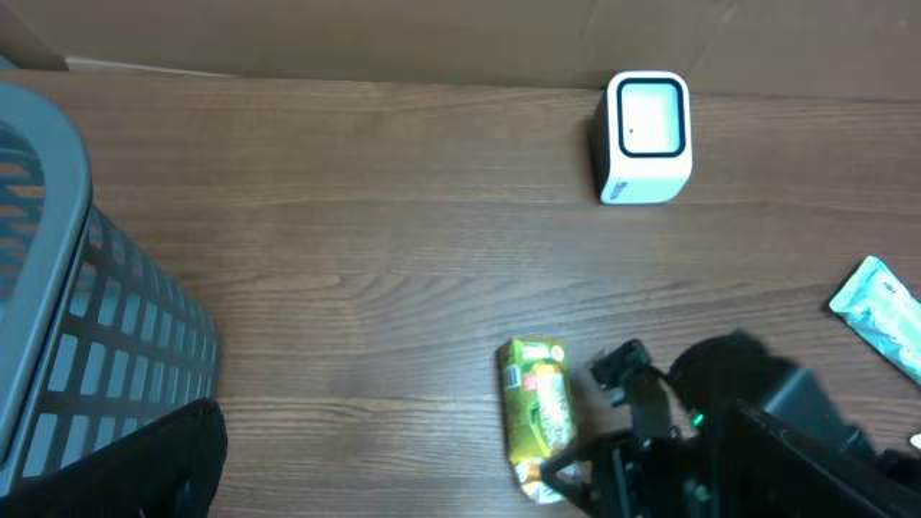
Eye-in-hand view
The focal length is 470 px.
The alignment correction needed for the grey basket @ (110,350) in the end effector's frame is 19.8 cm to the left and 8.7 cm down.
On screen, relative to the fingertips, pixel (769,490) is lower.
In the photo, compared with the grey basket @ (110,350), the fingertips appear lower.
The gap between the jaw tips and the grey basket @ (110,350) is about 25.7 cm.
